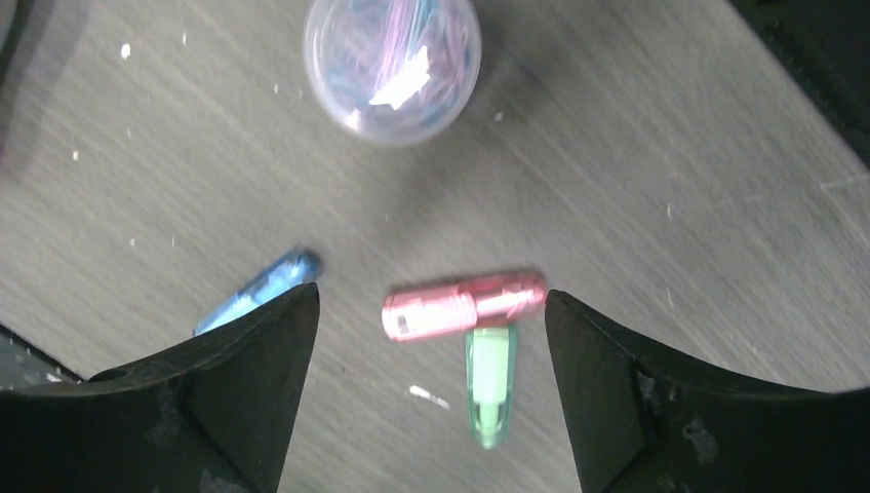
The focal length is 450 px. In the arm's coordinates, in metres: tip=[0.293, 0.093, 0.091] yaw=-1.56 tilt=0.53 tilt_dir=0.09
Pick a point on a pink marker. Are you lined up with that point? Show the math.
Pink marker: at (481, 302)
Going straight down, the gripper lands at: (438, 226)
Offset right in the image ≈ 0.023 m
Offset up in the image ≈ -0.036 m
Image right, in the arm's axes = (cos(yaw), sin(yaw)) = (cos(-1.56), sin(-1.56)) = (0.011, -1.000)
Image up, in the arm's axes = (-sin(yaw), cos(yaw)) = (1.000, 0.011)
Move = offset right · image right + offset up · image up = 0.023 · (0.011, -1.000) + (-0.036) · (1.000, 0.011) = (-0.036, -0.023) m
New position = tip + move = (0.293, 0.093) + (-0.036, -0.023) = (0.257, 0.070) m
Length of the move = √((-0.036)² + (-0.023)²) = 0.043 m
Lined up (within 0.02 m)? 0.043 ≥ 0.02, so no
